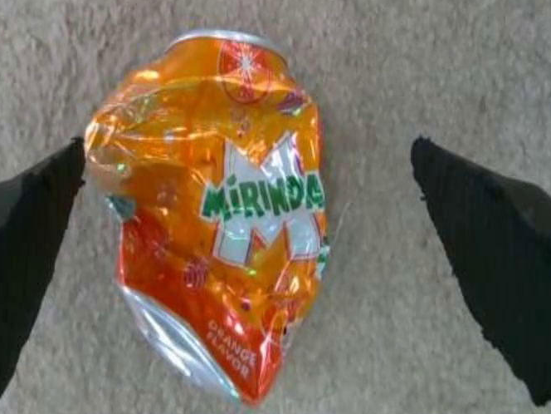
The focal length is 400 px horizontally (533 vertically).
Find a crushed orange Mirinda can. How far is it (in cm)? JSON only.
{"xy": [204, 146], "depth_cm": 13.0}
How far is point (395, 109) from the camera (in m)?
0.161
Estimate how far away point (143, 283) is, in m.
0.132
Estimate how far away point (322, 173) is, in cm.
16.7
